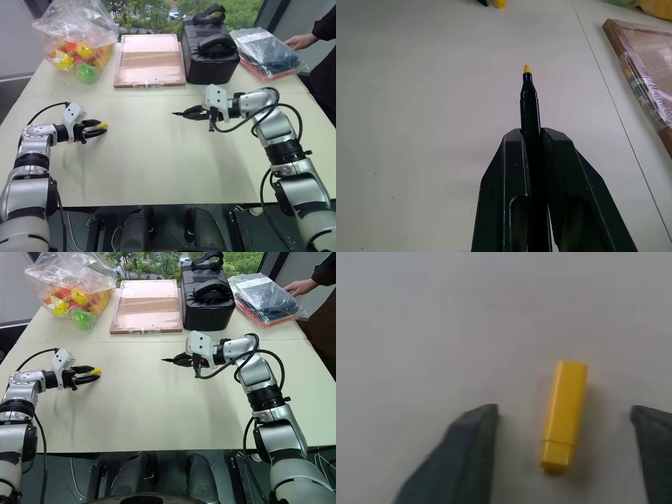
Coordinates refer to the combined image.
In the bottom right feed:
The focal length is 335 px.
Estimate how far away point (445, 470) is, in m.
0.066
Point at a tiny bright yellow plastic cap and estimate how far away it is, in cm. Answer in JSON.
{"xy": [563, 413], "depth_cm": 9.6}
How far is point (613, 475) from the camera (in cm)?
9.6
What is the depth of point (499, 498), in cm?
9.4
